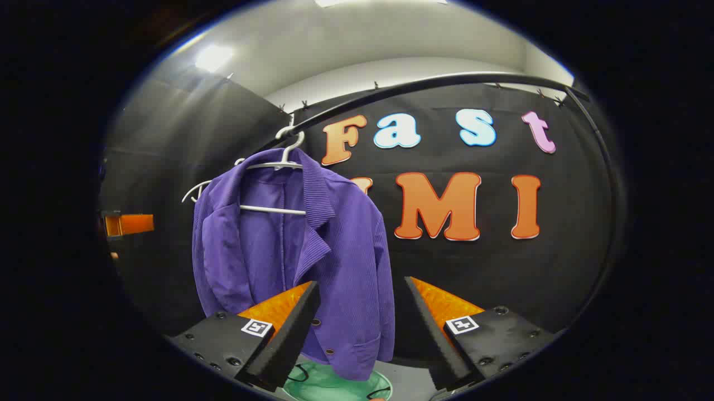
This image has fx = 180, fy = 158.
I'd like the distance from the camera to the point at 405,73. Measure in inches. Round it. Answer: The point at 405,73 sits about 42 inches away.
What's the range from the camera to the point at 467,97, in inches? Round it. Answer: That's 28 inches.
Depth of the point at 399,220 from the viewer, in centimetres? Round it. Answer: I'd estimate 79 centimetres.
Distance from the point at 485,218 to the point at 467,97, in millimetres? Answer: approx 797 millimetres
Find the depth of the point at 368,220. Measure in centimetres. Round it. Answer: It's roughly 34 centimetres from the lens.
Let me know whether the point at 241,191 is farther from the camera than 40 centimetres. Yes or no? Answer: no
